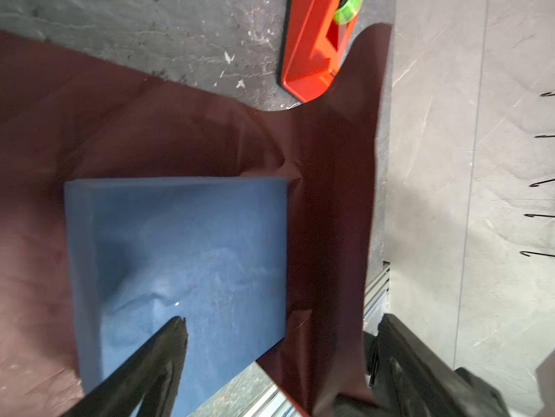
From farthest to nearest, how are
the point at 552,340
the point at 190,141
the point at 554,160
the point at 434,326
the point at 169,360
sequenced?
the point at 434,326, the point at 552,340, the point at 554,160, the point at 190,141, the point at 169,360

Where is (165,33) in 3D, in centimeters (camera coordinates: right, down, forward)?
(-8.8, -12.8, 17.9)

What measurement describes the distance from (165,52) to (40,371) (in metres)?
0.22

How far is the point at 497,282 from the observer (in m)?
0.55

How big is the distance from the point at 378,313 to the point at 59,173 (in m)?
0.73

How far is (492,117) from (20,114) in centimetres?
75.9

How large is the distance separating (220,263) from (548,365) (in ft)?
0.58

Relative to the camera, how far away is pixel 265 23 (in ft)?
0.83

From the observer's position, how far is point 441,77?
56.1 centimetres

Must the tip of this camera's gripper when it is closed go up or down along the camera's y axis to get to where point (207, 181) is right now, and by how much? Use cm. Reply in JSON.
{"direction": "up", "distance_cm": 6.2}

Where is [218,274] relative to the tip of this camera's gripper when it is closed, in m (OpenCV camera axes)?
(-0.039, -0.008, 0.055)

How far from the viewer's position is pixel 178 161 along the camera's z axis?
0.20 meters

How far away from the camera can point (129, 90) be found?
0.17 metres

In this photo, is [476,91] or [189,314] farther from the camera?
[476,91]

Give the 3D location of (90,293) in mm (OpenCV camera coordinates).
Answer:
(-82, 35, 105)

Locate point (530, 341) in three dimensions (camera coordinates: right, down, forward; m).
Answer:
(0.582, 0.286, 0.531)

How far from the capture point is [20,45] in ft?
0.42

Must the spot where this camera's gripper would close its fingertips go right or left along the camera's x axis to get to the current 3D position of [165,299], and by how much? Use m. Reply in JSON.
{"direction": "left", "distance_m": 0.062}

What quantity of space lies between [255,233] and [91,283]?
3.69 inches

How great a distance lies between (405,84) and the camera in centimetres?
61.2

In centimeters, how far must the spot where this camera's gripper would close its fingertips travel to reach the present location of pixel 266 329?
10.2

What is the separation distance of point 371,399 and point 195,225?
0.14 meters

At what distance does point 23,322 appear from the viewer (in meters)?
0.14

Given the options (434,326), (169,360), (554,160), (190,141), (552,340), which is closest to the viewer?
(169,360)

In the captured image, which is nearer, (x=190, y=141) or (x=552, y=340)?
(x=190, y=141)

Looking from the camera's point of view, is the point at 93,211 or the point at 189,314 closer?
the point at 93,211

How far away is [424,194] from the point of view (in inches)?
24.61
